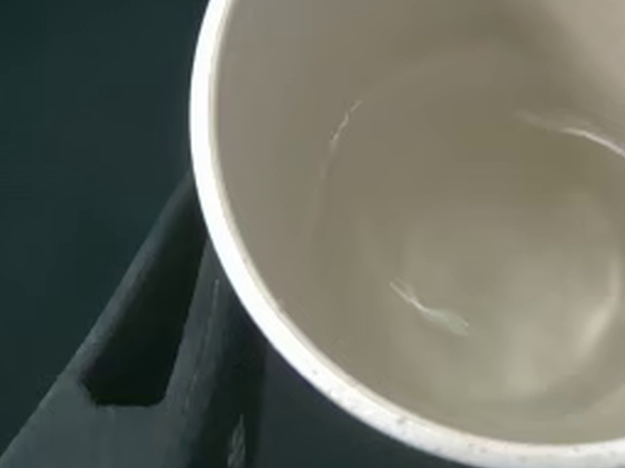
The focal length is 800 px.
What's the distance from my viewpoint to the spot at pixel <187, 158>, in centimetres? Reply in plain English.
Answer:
The depth of the spot at pixel <187, 158> is 27.4 centimetres.
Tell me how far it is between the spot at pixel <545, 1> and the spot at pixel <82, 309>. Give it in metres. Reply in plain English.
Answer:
The distance separating the spot at pixel <545, 1> and the spot at pixel <82, 309> is roughly 0.193 metres.
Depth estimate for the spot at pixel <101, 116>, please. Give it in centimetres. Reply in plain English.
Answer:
From the lens, the spot at pixel <101, 116> is about 28.2 centimetres away.
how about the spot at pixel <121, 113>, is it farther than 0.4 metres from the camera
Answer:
no
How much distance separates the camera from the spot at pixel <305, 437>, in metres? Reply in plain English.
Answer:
The estimated depth of the spot at pixel <305, 437> from the camera is 0.246 metres.
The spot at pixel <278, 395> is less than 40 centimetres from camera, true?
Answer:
yes
